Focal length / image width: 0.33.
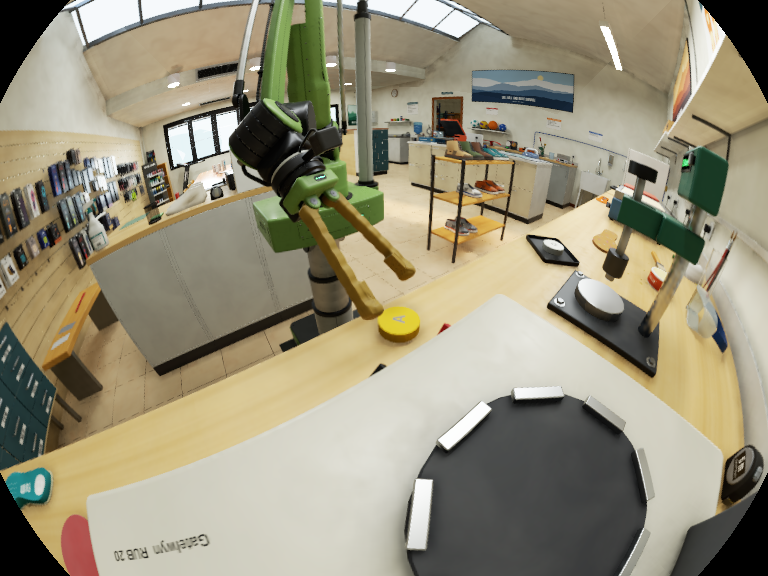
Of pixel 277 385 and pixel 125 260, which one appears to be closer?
pixel 277 385

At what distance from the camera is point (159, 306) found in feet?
3.454

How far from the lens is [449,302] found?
1.221 ft

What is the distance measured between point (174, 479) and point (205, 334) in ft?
5.225

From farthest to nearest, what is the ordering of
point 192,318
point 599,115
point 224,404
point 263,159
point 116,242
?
point 599,115 → point 192,318 → point 116,242 → point 263,159 → point 224,404

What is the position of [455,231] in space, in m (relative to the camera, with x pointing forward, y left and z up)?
(2.079, -0.604, 0.477)

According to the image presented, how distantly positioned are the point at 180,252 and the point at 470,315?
4.659ft

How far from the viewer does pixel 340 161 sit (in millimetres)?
681

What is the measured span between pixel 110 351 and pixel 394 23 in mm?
7023

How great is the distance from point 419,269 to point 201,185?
175.3cm

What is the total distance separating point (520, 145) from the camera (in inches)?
182.35

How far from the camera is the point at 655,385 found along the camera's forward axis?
0.197m

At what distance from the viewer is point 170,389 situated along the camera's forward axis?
43.98 inches

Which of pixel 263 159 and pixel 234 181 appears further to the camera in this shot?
pixel 234 181

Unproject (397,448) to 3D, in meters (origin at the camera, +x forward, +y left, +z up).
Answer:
(0.115, -0.007, -0.083)

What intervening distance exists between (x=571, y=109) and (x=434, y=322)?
233.11 inches

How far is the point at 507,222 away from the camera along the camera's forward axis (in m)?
3.169

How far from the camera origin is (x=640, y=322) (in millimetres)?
285

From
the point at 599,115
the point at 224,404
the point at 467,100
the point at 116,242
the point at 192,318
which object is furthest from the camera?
the point at 467,100

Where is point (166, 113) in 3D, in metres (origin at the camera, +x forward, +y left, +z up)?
(3.914, 5.792, 4.647)

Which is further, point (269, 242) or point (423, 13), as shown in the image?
point (423, 13)

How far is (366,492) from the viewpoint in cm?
9.5

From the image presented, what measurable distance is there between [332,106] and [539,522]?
389.79 inches
